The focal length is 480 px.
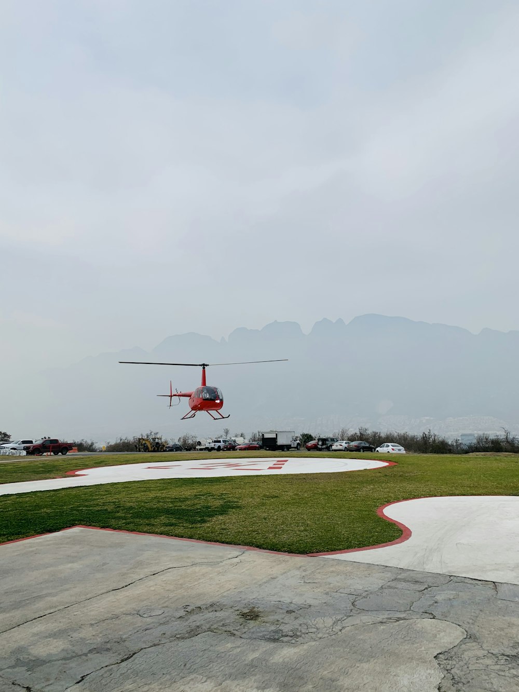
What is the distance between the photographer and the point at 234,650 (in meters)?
4.02

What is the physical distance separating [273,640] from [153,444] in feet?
181

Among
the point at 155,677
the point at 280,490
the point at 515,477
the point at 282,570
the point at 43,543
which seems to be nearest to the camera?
the point at 155,677

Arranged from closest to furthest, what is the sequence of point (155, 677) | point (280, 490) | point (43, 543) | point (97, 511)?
point (155, 677) → point (43, 543) → point (97, 511) → point (280, 490)

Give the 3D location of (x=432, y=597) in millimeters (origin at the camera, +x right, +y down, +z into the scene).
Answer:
(1865, 2713, 5199)

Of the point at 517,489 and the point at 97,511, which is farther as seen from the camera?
the point at 517,489

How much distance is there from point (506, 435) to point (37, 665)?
150 feet

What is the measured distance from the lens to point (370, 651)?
3.95 m

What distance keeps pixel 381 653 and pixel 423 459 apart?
2509 cm

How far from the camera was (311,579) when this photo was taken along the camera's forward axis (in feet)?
19.2

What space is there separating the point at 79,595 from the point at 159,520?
4407mm

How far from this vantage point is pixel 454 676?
3525 millimetres

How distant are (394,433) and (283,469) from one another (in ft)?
176

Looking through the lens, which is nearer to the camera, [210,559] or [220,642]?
[220,642]

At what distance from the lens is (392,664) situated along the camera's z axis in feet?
12.2

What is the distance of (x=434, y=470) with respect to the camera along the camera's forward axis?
2027 cm

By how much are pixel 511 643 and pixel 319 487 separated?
10.7 meters

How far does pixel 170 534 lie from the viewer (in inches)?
337

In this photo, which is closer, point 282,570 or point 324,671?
point 324,671

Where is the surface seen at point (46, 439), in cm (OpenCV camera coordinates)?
(-2099, 925, 4753)

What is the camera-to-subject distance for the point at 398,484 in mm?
15406

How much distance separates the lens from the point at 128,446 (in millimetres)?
68188

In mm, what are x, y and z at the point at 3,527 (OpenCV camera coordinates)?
(-5023, 3562, 9461)
